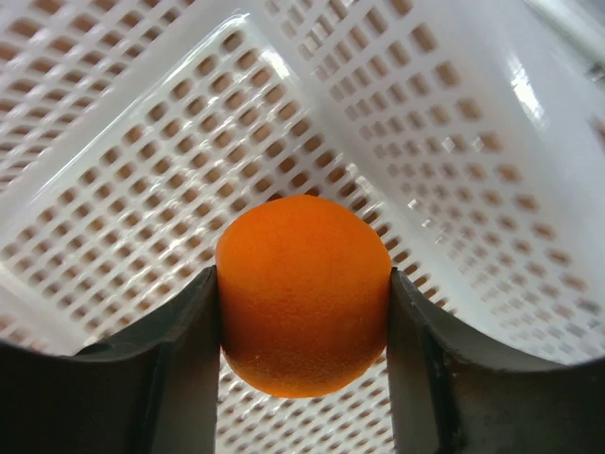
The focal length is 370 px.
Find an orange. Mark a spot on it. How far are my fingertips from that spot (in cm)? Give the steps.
Where the fingertips would meet: pixel (306, 277), depth: about 14.9 cm
Orange: pixel (303, 267), depth: about 11.7 cm
Ahead = object depth - fingertip depth = 11.7 - 14.9 = -3.2 cm
Right of the fingertips: about -0.1 cm
Down from the fingertips: about -0.7 cm
Distance = sqrt(ahead^2 + right^2 + down^2) = sqrt((-3.2)^2 + (-0.1)^2 + (-0.7)^2) = 3.3 cm
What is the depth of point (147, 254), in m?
0.195
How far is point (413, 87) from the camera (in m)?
0.107
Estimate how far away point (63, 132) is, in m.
0.163
